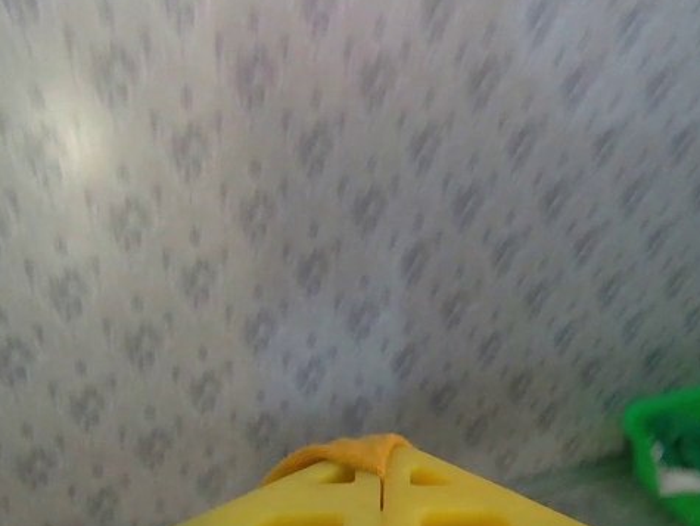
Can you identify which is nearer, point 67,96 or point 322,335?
point 67,96

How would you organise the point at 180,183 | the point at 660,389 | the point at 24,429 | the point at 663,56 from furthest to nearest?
the point at 660,389 → the point at 663,56 → the point at 24,429 → the point at 180,183

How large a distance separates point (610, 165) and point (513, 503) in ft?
2.237

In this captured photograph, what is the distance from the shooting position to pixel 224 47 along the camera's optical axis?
1.645 feet

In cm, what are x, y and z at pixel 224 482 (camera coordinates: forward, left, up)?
(68.0, 14.6, -25.7)

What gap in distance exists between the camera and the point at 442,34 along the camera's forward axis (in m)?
0.553

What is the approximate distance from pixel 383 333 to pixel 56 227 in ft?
1.152

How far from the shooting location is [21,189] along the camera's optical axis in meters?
0.496

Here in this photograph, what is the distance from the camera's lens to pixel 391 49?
0.544 m

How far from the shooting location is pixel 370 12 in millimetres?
525

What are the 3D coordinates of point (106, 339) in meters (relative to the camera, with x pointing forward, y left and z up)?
(0.569, 0.236, -0.075)

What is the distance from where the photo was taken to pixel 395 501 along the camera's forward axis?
0.074 m

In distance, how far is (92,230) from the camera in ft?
1.727

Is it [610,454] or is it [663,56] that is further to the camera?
[610,454]

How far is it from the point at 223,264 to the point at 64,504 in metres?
0.320

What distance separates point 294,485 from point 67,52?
48.8 centimetres

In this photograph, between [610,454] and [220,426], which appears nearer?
[220,426]

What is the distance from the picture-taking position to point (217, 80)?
50.9cm

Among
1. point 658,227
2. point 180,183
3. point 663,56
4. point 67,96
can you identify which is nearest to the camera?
point 67,96

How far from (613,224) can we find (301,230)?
39.8 cm

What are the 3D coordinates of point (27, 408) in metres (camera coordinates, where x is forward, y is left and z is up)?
(0.572, 0.315, -0.143)

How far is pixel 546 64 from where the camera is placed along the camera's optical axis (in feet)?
1.959

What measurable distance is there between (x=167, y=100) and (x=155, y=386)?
0.289 meters
